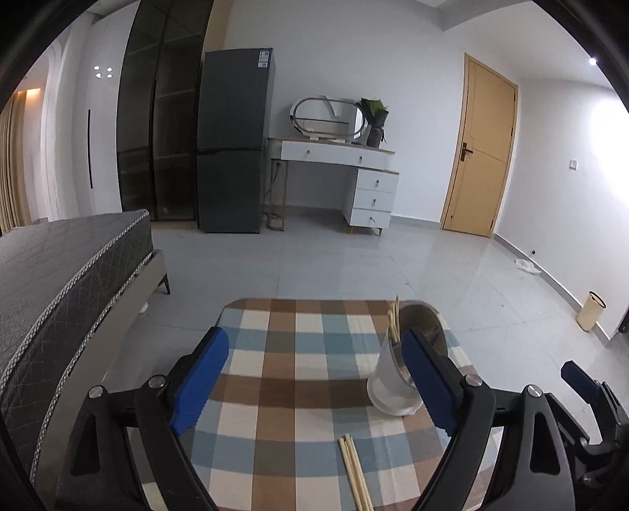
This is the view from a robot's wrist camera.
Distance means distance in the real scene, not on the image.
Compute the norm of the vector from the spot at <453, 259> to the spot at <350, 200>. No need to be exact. The actual distance between the spot at <453, 259> and the spot at <350, 200> is close to 3 ft.
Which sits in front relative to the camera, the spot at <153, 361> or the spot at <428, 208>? Between the spot at <153, 361> and the spot at <428, 208>, the one more in the foreground is the spot at <153, 361>.
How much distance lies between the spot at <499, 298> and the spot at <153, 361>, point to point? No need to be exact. The spot at <499, 298> and the spot at <153, 361> are 7 ft apart.
